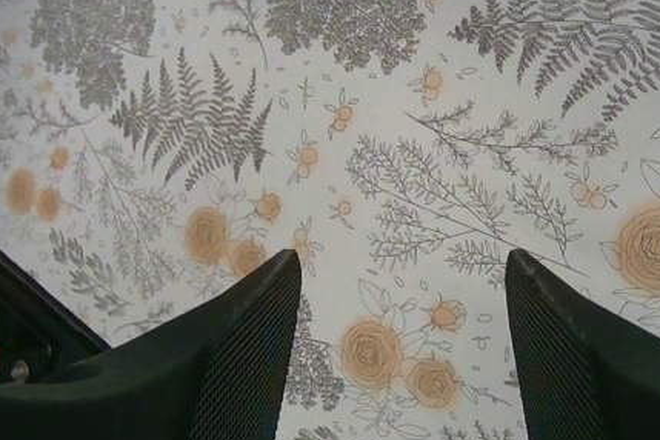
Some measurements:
(1) how far do the fingers have to go forward to get to the fabric at (403, 46)
Use a full sentence.
Solution: Looking down the gripper's axis, the fingertips are behind the fabric at (403, 46) by 214 mm.
